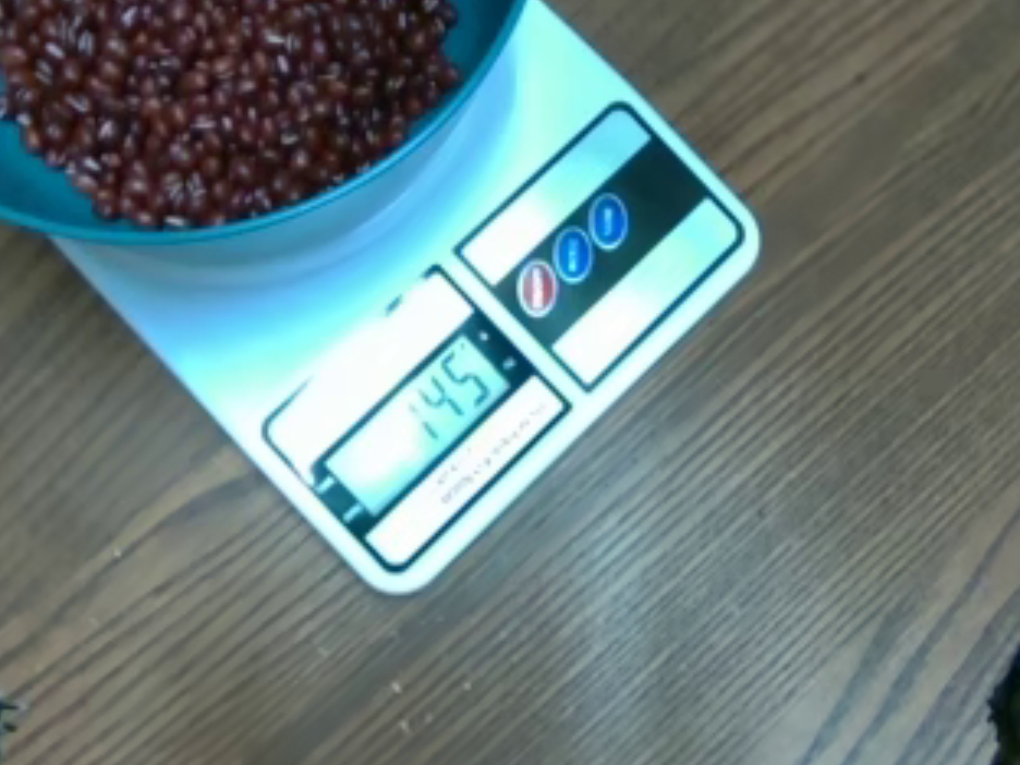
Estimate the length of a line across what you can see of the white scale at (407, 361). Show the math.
Actual size ≈ 15.1 cm
Edge pixels: (227, 428), (615, 72)
Size in pixels = √((615 − 227)² + (428 − 72)²) = 527 px
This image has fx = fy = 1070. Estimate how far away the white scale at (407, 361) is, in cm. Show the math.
Depth = focal length × actual size ÷ size in pixels = 1070 × 15.1 ÷ 527 = 30.7 cm
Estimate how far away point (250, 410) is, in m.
0.292
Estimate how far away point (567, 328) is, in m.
0.302
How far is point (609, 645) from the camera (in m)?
0.301
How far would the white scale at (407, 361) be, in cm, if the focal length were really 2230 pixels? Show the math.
Depth = focal length × actual size ÷ size in pixels = 2230 × 15.1 ÷ 527 = 63.9 cm
